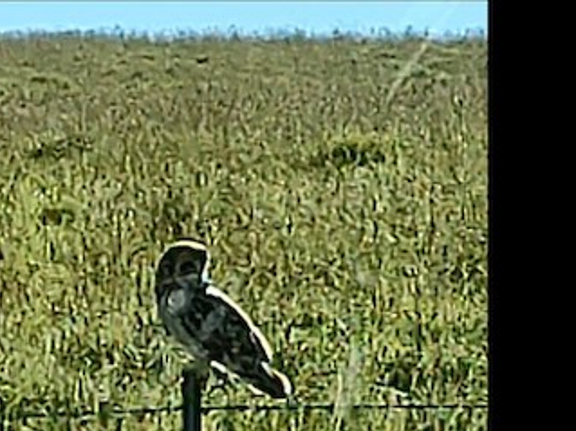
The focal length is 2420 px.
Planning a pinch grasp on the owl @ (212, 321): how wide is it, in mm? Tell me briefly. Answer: To fit around the owl @ (212, 321), the fingers should spread 132 millimetres.
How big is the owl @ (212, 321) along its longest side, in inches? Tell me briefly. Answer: Based on the photo, the length of the owl @ (212, 321) is estimated at 14.2 inches.
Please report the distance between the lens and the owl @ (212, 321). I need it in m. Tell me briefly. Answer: From the lens, the owl @ (212, 321) is about 4.740 metres away.
